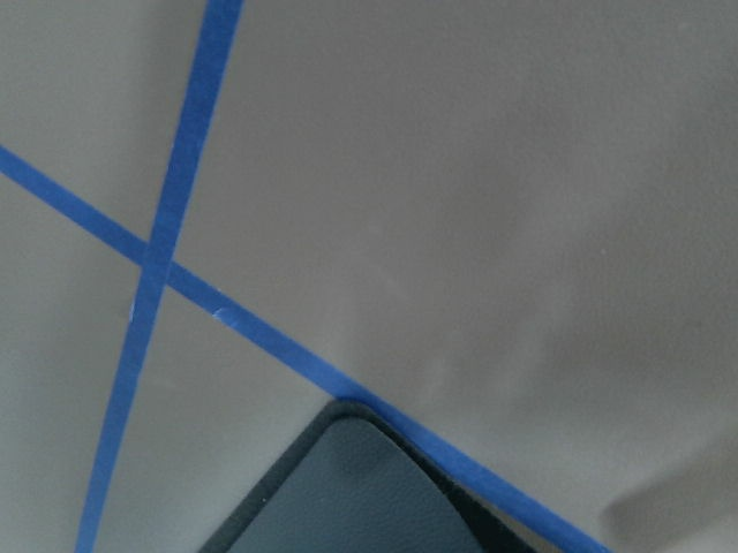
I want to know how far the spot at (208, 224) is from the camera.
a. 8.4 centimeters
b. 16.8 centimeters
b
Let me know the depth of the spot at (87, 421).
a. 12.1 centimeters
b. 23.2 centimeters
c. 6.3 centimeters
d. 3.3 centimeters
b
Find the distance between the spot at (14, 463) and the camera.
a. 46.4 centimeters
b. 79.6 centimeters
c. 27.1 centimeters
c
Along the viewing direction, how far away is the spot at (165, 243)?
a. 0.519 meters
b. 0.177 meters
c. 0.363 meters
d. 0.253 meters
b
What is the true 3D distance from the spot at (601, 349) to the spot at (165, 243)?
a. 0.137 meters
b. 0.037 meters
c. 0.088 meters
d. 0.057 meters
a
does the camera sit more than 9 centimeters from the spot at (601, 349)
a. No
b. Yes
b
